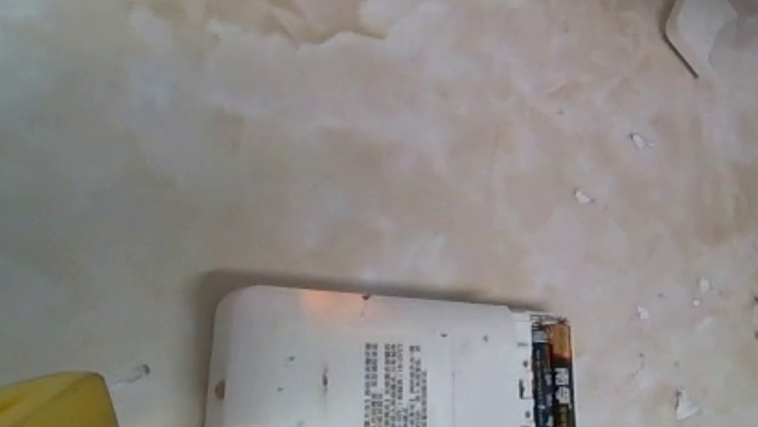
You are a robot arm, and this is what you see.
If the image is given a quarter turn clockwise, would the batteries at (554, 389) end up above or below the remote control at (370, 392)? below
Copying the photo's arrangement of the remote control at (370, 392) and the batteries at (554, 389) onto a shelf, which side would the batteries at (554, 389) occupy, left or right? right
